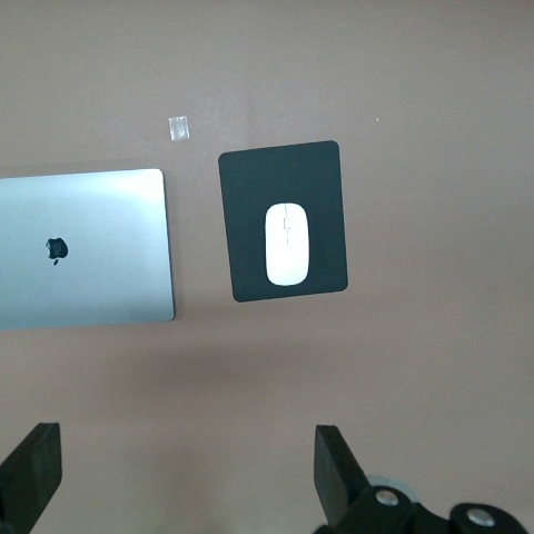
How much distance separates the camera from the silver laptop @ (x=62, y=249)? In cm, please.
59.2 centimetres.
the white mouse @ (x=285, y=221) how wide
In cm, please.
5.8 centimetres.
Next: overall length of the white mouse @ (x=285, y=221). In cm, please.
11.2 centimetres.
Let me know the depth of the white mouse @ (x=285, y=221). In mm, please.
588 millimetres.
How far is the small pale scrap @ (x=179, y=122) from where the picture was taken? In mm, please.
571 millimetres.
